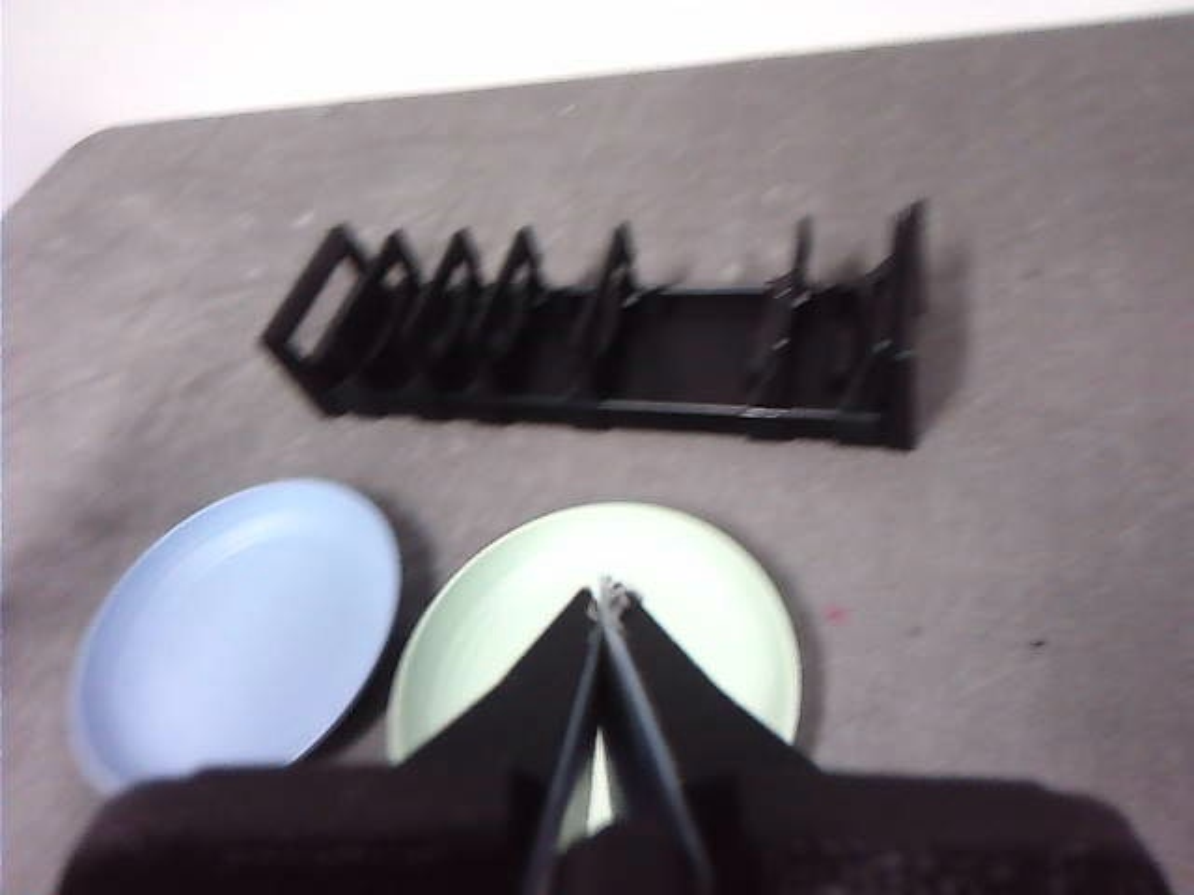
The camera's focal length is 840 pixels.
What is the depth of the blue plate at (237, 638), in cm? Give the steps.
Actual span ≈ 19.3 cm
Opposite edges: (78, 656), (399, 603)
Apparent span = √((399 − 78)² + (656 − 603)²) = 325 px
Depth = focal length × actual span / apparent span = 840 × 19.3 / 325 = 49.9 cm
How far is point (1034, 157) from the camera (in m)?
0.573
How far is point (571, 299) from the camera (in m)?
0.587
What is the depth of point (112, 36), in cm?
89.7
